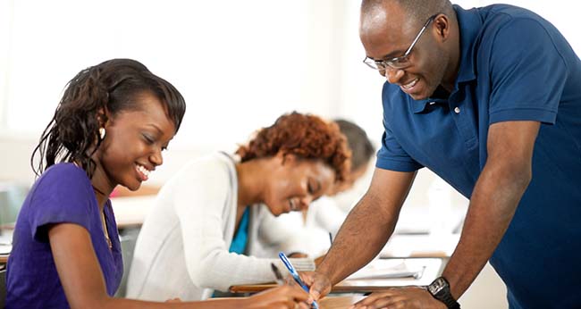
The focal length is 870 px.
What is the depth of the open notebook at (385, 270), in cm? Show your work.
Edge pixels: (346, 278), (421, 276)
Real size ~ 24.7 cm
Apparent size = sqrt((421 - 346)**2 + (278 - 276)**2) = 75 px
Depth = focal length * real size / apparent size = 870 * 24.7 / 75 = 286.5 cm
